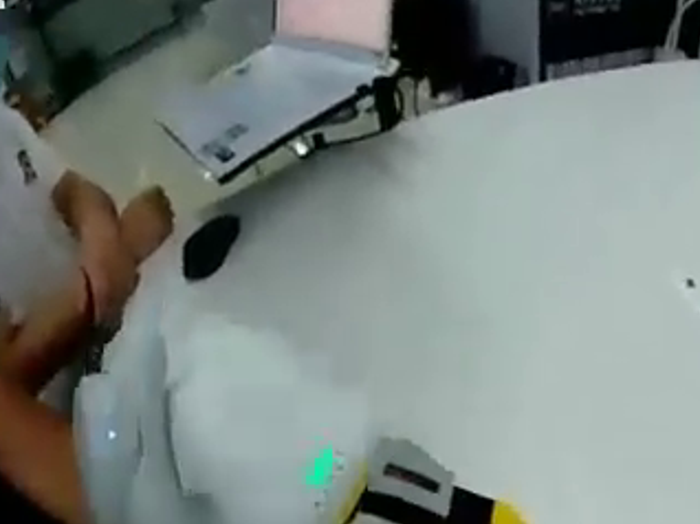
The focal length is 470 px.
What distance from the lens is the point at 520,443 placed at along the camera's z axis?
0.322m

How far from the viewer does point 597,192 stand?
0.516 meters

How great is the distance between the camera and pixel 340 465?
0.351 feet

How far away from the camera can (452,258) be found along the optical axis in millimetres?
489

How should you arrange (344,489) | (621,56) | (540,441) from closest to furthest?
(344,489) → (540,441) → (621,56)

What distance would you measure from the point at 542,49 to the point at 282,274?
196.2 centimetres

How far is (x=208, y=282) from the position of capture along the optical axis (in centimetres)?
57.1

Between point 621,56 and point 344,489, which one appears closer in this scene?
point 344,489

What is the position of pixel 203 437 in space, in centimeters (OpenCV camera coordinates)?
(-3.6, 3.9, 10.1)

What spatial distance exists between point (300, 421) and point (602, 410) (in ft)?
1.011

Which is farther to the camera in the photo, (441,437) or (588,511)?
(441,437)

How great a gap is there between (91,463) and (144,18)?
567.0 centimetres

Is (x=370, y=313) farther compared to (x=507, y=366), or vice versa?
(x=370, y=313)

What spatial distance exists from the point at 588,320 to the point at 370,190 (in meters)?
0.336

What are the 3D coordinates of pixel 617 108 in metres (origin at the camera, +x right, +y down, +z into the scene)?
(0.432, -0.279, 0.667)

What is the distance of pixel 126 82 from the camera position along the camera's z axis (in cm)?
448.6

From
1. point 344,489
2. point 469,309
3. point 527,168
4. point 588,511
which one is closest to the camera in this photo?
point 344,489

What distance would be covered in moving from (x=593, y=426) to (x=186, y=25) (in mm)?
5520

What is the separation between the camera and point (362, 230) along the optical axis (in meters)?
0.563

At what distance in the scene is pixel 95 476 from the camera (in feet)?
0.282

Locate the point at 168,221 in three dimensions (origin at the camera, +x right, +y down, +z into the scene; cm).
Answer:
(-28.2, -6.9, 68.0)

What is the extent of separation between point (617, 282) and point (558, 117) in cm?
37.4

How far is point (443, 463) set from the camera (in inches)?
13.00
